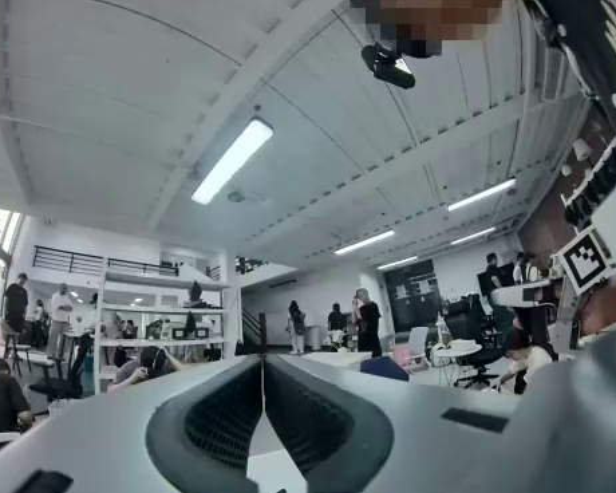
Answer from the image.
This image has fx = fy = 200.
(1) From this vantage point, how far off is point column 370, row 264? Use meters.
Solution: 5.86 metres
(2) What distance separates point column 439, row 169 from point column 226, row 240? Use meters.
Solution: 3.74 metres
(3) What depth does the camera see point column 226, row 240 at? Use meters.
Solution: 3.65 metres
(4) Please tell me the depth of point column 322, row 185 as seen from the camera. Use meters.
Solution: 2.76 metres
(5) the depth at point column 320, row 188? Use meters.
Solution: 2.82 metres
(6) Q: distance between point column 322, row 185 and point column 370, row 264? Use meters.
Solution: 3.73 metres
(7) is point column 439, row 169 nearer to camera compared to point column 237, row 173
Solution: no
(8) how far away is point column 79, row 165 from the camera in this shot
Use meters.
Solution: 1.25 metres
